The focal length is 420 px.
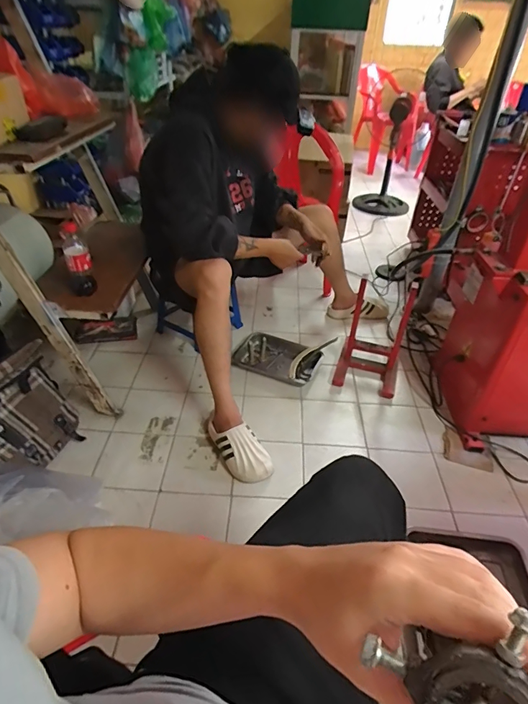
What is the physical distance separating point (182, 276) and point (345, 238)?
1.461 metres

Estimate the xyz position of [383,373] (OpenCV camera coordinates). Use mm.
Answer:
(430, 76, 1514)

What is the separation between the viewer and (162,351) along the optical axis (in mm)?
1572

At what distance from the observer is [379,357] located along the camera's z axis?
155.3 cm

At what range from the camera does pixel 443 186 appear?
2.097 meters

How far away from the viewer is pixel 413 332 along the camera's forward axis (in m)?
1.718

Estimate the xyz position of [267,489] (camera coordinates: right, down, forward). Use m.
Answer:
(0.011, 0.368, 1.132)

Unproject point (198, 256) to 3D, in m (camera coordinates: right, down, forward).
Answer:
(-0.177, -0.256, 1.132)

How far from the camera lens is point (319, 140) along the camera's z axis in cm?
167.9

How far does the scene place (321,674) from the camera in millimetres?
401

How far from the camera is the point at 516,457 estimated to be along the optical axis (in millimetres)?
1261

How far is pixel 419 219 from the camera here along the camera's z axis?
220.2 cm

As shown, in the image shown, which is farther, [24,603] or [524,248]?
[524,248]

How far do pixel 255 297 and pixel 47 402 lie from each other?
1028mm

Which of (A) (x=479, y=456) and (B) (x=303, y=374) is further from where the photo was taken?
(B) (x=303, y=374)

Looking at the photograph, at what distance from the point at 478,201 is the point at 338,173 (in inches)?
21.97

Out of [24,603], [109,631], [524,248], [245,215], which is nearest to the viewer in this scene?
[24,603]

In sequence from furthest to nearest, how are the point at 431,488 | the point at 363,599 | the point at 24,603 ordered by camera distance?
the point at 431,488
the point at 24,603
the point at 363,599

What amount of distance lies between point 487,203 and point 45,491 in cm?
172.9

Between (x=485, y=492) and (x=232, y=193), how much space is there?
3.769ft

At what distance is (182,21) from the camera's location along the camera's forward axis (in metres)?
2.290

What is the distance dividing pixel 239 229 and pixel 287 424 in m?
0.642
